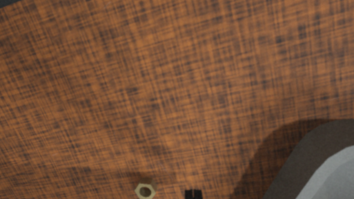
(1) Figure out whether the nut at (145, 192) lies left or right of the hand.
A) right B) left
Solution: B)
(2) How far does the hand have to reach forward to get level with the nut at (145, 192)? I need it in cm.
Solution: 1.9 cm
